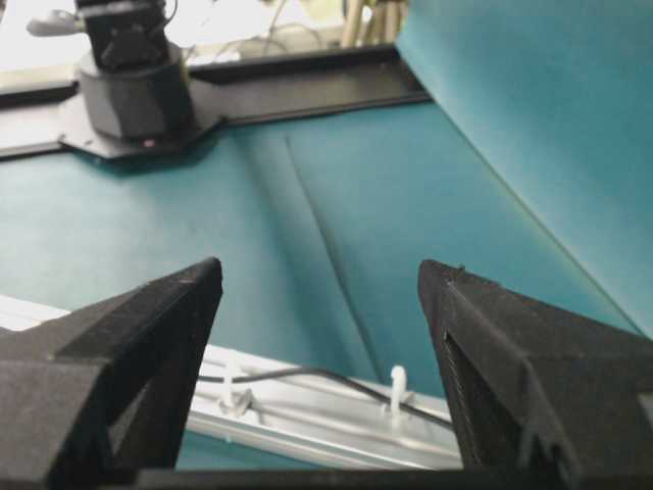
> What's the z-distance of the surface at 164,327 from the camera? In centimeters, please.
~12.4 cm
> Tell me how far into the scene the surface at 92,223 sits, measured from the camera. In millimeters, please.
~674 mm
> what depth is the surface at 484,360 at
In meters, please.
~0.119 m
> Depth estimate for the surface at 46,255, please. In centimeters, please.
~63.7 cm
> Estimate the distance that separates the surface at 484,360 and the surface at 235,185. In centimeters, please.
~62.1 cm
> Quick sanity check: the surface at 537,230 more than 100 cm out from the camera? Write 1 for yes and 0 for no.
0
